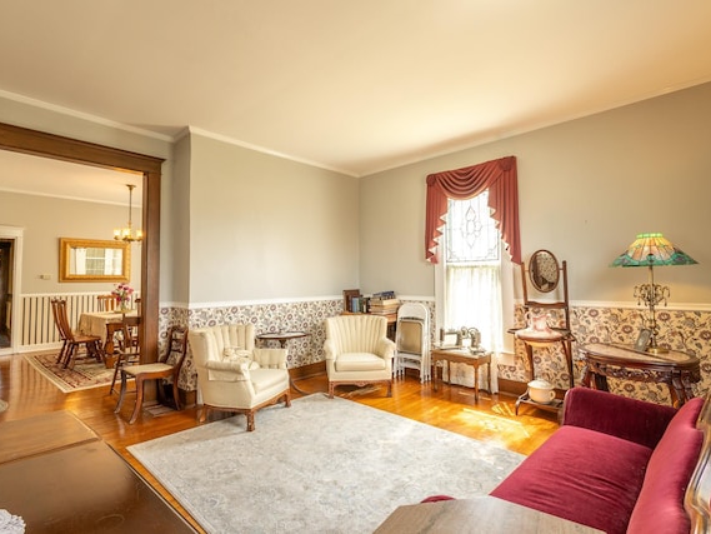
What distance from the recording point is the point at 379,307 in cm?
512

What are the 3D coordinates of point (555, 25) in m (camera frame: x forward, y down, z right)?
(2.50, -1.60, 1.32)

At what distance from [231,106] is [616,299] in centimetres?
410

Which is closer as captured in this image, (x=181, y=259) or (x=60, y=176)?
(x=181, y=259)

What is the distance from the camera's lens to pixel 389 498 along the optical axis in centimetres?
227

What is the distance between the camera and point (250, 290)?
4579 millimetres

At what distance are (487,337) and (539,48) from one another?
2958mm

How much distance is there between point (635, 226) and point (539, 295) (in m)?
1.07

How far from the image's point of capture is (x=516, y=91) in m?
3.38

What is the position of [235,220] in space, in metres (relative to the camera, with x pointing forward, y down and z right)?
(4.45, -0.55, -1.43)

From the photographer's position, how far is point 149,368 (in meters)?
3.76

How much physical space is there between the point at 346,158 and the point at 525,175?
7.60 feet

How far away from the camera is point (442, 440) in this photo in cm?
306

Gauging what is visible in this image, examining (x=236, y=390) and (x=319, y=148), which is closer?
(x=236, y=390)

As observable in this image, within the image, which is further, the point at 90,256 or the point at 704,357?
the point at 90,256

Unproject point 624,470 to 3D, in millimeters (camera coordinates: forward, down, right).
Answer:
(1668, 900, 1186)

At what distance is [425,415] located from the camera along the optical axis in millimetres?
3664

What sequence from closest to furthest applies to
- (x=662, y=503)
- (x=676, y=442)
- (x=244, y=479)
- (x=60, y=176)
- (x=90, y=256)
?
1. (x=662, y=503)
2. (x=676, y=442)
3. (x=244, y=479)
4. (x=60, y=176)
5. (x=90, y=256)

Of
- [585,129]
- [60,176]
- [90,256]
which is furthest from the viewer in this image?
[90,256]

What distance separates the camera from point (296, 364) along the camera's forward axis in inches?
200

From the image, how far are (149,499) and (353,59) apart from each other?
2.93m

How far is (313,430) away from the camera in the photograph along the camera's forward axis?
3264 millimetres

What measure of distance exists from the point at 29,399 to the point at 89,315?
2.12 meters
